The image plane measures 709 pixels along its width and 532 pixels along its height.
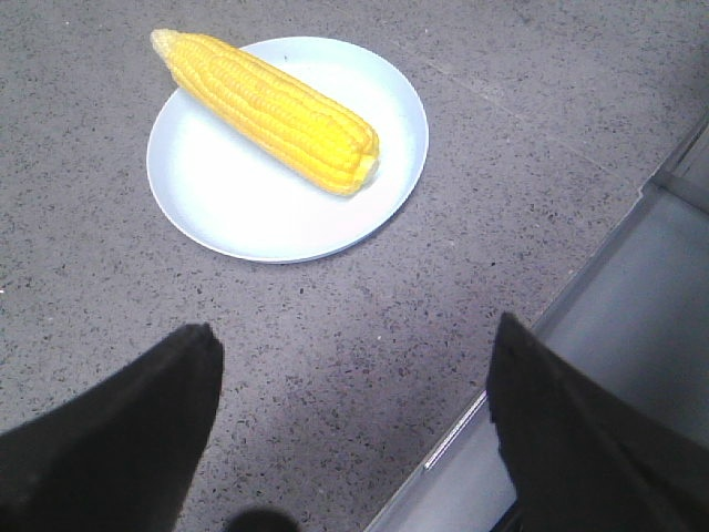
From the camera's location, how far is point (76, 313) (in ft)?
1.068

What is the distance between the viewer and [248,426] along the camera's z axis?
288mm

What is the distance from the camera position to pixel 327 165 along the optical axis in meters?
0.319

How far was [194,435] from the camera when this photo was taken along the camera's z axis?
10.3 centimetres

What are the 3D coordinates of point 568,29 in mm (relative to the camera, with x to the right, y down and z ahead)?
(161, -160, 414)

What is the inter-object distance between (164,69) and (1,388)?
0.249 metres

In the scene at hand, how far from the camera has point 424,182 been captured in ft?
1.165

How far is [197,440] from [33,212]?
322mm

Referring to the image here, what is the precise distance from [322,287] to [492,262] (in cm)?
10.2

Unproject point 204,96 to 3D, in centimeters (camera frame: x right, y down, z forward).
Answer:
(-9.7, -9.2, 34.9)

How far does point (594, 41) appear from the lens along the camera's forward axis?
0.406 meters

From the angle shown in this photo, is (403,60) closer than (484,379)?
No

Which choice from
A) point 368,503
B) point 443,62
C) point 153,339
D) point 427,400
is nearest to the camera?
point 368,503

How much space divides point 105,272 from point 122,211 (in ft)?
0.146

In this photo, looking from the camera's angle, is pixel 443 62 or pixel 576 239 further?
pixel 443 62

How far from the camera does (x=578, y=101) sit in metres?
0.379

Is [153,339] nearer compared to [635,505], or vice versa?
[635,505]

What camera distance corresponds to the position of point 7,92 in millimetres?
421

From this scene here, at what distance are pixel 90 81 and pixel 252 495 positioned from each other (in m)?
0.328

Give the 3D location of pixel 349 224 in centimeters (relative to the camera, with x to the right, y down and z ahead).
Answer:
(-0.4, -1.1, 33.8)

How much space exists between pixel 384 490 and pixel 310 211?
0.548 ft

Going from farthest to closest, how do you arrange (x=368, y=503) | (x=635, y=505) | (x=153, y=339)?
(x=153, y=339), (x=368, y=503), (x=635, y=505)

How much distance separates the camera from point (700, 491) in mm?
63
